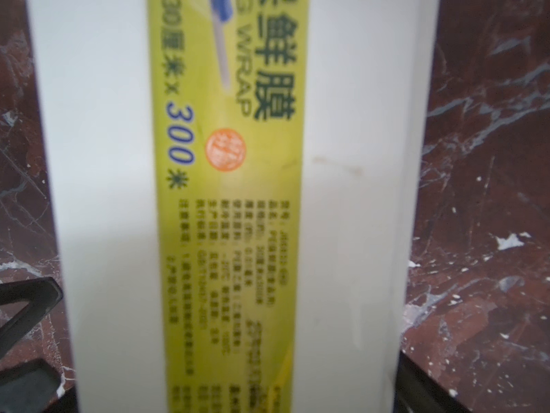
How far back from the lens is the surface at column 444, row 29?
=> About 0.123 metres.
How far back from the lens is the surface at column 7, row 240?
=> About 0.177 metres.
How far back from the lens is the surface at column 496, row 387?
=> About 0.157 metres.
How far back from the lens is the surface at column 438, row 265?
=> About 0.146 metres.
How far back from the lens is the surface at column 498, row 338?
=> About 0.151 metres.
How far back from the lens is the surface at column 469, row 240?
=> About 0.141 metres.
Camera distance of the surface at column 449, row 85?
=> About 0.127 metres.
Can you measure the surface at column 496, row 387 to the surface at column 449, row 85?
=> About 0.173 metres.
